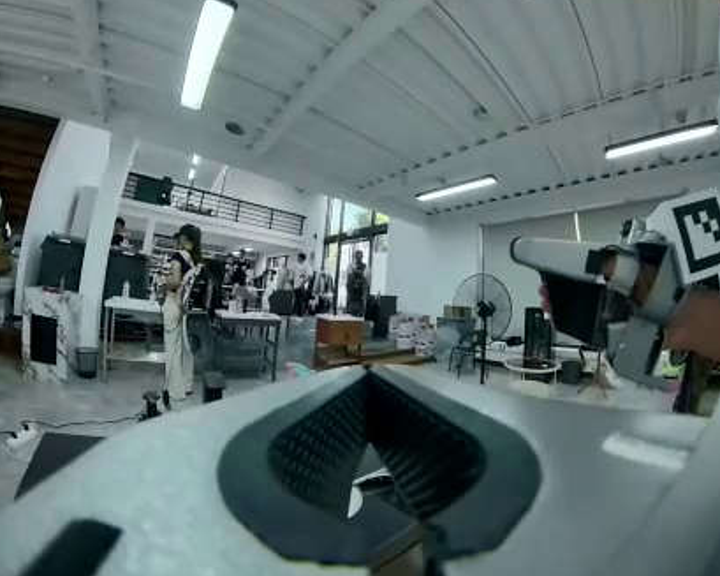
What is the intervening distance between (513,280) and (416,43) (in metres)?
4.05

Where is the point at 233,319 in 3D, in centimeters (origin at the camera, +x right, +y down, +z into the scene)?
(-140.1, 38.3, 282.4)

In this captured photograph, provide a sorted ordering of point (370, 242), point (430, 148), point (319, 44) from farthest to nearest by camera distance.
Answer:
1. point (370, 242)
2. point (430, 148)
3. point (319, 44)

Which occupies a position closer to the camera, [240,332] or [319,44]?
[319,44]

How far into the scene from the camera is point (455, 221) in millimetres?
4758

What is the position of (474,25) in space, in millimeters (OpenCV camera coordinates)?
(778, -1688, 1151)

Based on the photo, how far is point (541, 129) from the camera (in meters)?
2.04

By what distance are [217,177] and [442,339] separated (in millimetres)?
5723

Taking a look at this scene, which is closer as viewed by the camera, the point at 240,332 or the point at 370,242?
the point at 240,332

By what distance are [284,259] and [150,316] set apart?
3700 mm

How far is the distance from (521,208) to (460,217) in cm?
113.2

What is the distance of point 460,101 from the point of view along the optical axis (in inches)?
76.99

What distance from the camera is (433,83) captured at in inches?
69.92

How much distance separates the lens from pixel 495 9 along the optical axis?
0.99 meters

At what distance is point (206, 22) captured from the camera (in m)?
0.94

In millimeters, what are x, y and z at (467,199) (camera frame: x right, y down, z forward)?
(1965, -1553, 4441)

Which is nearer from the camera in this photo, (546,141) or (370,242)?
(546,141)

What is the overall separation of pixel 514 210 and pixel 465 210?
907mm

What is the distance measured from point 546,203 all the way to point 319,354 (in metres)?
4.27

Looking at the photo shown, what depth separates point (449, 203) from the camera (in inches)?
183.37

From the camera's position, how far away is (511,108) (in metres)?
1.93

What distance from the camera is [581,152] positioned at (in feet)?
8.00

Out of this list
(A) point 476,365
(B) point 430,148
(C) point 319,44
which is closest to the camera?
(C) point 319,44
